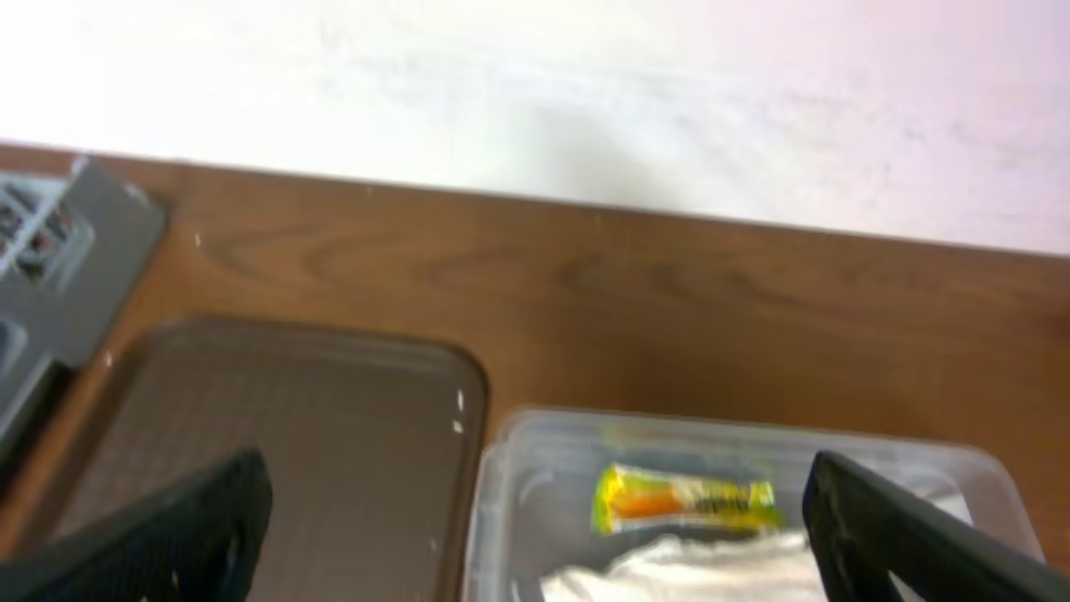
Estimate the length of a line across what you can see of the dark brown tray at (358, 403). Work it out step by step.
True size ≈ 28.9 cm
Edges: (101, 434), (469, 490)
Size in pixels = sqrt((469 - 101)^2 + (490 - 434)^2) = 372 px
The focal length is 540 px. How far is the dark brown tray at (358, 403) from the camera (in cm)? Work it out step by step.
Distance = focal length * true size / size in pixels = 540 * 28.9 / 372 = 42.0 cm
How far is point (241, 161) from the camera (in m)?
0.567
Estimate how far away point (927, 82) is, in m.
0.422
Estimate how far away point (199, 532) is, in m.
0.079
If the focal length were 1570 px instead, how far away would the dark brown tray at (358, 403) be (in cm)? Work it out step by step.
Distance = focal length * true size / size in pixels = 1570 * 28.9 / 372 = 122.0 cm
